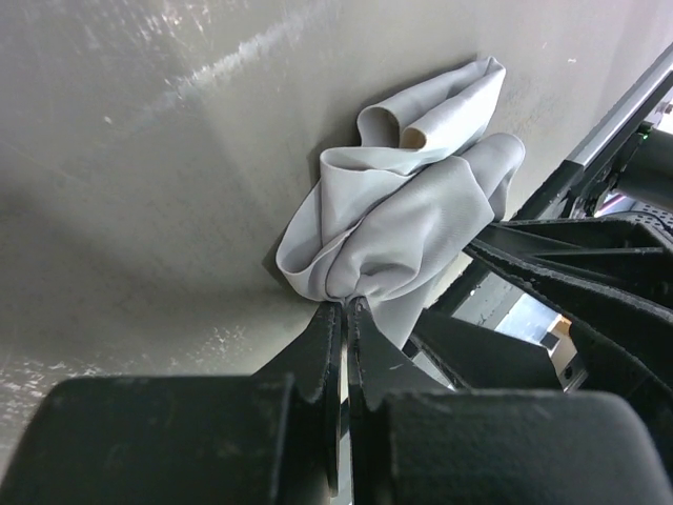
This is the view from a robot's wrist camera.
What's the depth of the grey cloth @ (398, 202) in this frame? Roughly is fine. roughly 13 cm
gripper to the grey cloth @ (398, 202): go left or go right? right
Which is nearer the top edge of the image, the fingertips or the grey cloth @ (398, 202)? the grey cloth @ (398, 202)
